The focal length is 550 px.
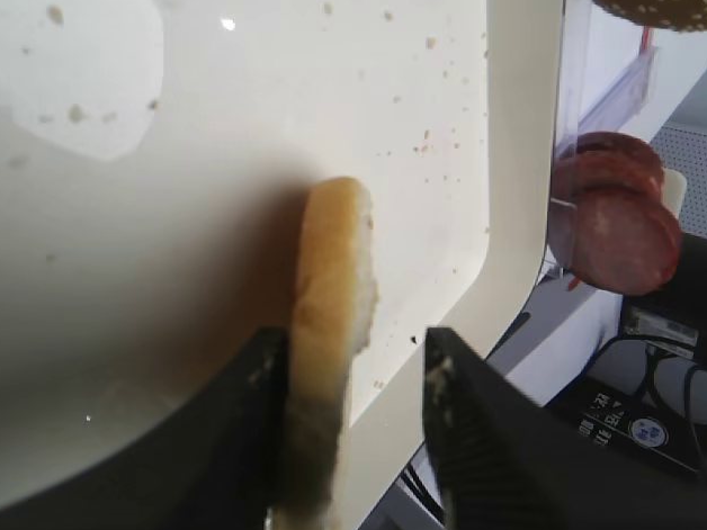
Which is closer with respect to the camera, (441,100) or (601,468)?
(601,468)

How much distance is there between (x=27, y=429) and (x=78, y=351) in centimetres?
1.8

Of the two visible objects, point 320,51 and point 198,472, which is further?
point 320,51

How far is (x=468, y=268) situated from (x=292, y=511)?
168 millimetres

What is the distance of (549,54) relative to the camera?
0.631 feet

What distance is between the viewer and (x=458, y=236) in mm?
238

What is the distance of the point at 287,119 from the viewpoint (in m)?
0.137

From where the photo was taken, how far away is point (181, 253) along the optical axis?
127 millimetres

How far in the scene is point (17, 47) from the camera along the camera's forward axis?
0.088 m

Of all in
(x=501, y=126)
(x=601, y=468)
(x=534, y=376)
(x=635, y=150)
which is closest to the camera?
(x=601, y=468)

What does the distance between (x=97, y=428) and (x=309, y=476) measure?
5.4cm

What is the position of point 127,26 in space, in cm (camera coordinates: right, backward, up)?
(-4.1, -10.0, 4.4)

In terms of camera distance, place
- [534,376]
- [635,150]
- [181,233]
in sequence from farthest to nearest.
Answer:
[534,376], [635,150], [181,233]

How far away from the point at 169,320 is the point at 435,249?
0.398 feet

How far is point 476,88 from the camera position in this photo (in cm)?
20.3

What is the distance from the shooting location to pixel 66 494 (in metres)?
0.061

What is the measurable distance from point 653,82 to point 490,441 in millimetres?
377

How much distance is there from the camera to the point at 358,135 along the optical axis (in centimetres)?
16.0

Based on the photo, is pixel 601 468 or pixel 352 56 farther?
pixel 352 56

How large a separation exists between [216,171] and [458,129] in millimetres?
109

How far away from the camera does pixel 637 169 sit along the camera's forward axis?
0.238 m

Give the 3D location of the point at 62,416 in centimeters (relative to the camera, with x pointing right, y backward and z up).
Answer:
(-6.2, -12.1, -3.2)

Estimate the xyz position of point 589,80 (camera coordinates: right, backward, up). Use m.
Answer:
(0.125, -0.290, 0.098)
